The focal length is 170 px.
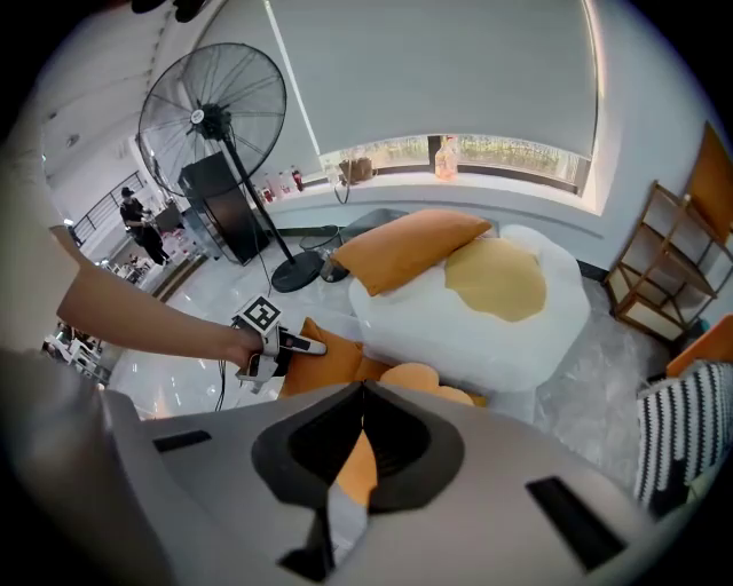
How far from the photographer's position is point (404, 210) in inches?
36.88

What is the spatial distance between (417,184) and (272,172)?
4.589ft

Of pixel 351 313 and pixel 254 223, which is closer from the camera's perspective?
pixel 351 313

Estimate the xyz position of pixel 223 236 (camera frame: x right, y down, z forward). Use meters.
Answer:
(-1.263, -0.557, 1.236)

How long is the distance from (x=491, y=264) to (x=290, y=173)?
156.2 centimetres

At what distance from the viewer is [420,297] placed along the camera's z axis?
493 mm

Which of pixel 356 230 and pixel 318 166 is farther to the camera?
pixel 318 166

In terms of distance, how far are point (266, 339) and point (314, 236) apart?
4.583 feet

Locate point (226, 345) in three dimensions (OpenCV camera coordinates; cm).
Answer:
(-24.7, 8.1, 25.2)

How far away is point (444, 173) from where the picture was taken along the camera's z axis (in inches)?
29.40

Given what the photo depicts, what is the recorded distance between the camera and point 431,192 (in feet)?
2.584

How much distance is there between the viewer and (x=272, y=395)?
63.0 centimetres

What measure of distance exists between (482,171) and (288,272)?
138.2 cm

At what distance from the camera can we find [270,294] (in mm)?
1075

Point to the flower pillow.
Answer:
[418,377]

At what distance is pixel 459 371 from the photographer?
38.4 cm

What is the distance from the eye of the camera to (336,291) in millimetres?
950

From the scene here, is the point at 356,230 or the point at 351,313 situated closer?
the point at 351,313
